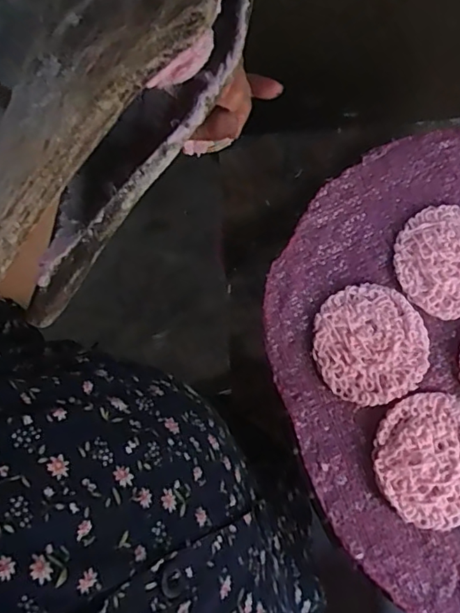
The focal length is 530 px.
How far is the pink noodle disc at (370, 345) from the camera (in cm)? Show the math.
Edges: (369, 283), (369, 407)
Physical size ≈ 8.5 cm
Size in the image = 407 - 283 = 124 px
Distance from the camera = focal length · physical size / size in the image = 530 · 8.5 / 124 = 36.3 cm
